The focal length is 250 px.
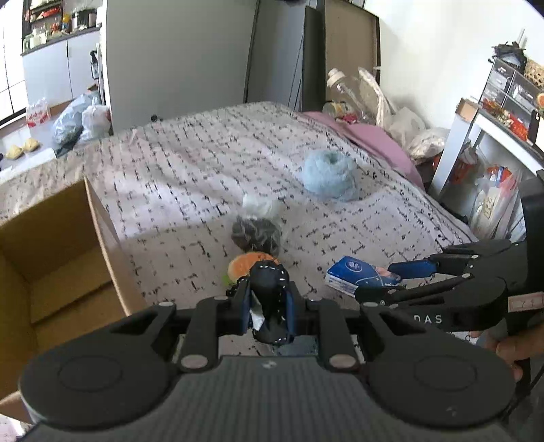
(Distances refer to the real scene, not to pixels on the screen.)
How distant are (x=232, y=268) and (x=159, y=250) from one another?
104 millimetres

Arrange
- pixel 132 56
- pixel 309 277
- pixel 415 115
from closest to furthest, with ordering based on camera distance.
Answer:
1. pixel 309 277
2. pixel 415 115
3. pixel 132 56

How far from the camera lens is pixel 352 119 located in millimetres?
756

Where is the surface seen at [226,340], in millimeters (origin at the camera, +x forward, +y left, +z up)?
(229, 42, -110)

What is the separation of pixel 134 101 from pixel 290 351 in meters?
1.548

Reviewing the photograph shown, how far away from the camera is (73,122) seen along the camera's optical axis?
1.119m

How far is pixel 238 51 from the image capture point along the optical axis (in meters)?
1.371

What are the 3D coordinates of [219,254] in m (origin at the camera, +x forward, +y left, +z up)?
(0.301, 0.060, -0.032)

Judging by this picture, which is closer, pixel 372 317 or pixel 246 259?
pixel 372 317

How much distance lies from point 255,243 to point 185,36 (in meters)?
1.471

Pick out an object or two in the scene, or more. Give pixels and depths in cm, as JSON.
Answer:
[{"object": "pink pillow", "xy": [374, 139], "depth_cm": 61.6}, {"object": "open cardboard box", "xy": [58, 258], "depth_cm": 23.8}]

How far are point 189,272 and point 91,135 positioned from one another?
4.734ft

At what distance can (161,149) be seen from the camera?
46.6 centimetres

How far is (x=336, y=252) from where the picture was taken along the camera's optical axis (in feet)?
1.080

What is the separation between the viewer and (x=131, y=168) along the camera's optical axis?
414mm

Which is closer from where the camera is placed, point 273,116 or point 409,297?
point 409,297

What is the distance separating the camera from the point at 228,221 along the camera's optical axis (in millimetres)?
348

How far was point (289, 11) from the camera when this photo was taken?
1.035 metres
